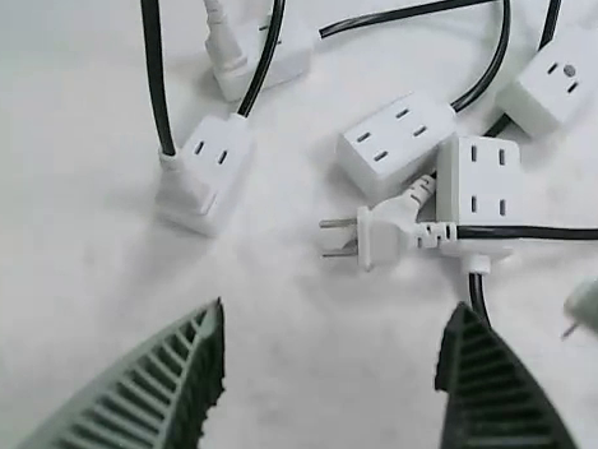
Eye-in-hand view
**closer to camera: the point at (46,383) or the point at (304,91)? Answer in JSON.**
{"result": "point at (46,383)"}

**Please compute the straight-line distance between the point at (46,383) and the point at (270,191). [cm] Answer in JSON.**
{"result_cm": 13}

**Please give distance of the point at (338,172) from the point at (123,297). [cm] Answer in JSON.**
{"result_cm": 11}

